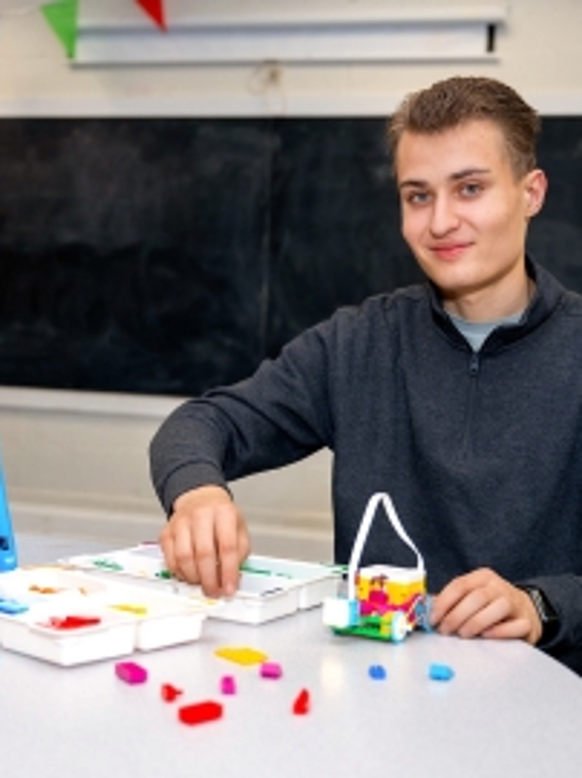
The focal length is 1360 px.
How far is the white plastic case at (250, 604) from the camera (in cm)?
144.0
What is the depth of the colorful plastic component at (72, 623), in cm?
120.2
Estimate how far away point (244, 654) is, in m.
1.223
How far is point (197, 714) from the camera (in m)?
1.035
